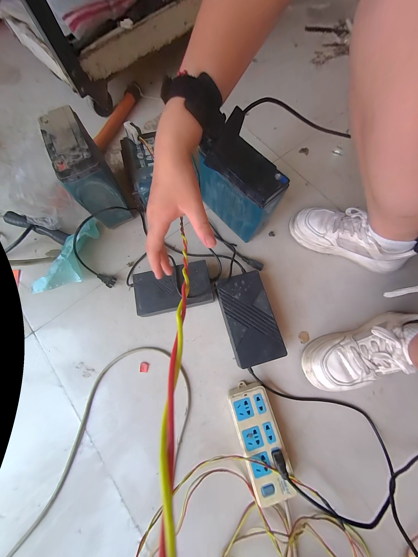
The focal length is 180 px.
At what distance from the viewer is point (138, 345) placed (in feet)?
1.374

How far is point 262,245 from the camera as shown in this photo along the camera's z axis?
47.7 cm

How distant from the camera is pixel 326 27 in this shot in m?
0.653

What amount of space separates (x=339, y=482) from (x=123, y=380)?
0.462 m

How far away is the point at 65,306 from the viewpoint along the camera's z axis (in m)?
0.438

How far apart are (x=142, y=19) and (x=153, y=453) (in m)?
0.981

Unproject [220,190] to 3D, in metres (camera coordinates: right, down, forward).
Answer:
(0.024, -0.189, 0.393)

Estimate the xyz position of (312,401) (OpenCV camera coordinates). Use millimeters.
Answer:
(215, 257, 384)

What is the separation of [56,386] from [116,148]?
636 millimetres

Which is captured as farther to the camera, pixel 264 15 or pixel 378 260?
pixel 378 260

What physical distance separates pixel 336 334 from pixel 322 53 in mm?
926

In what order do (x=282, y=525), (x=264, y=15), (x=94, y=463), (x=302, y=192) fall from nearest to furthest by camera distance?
1. (x=264, y=15)
2. (x=282, y=525)
3. (x=94, y=463)
4. (x=302, y=192)

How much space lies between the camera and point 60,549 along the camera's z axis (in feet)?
1.076

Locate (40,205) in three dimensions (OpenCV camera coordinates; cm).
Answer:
(-35.6, -15.4, 39.0)

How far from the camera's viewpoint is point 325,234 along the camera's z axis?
42.0cm

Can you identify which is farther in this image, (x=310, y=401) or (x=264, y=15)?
(x=310, y=401)

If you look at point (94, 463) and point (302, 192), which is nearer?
point (94, 463)

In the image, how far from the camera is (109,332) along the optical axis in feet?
1.404

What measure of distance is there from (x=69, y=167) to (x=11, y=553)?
69.2cm

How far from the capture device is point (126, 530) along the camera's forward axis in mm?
340

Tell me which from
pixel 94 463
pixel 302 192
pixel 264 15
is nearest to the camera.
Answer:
pixel 264 15

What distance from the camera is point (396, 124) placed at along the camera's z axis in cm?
16.5

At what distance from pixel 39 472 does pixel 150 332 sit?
32.8 cm
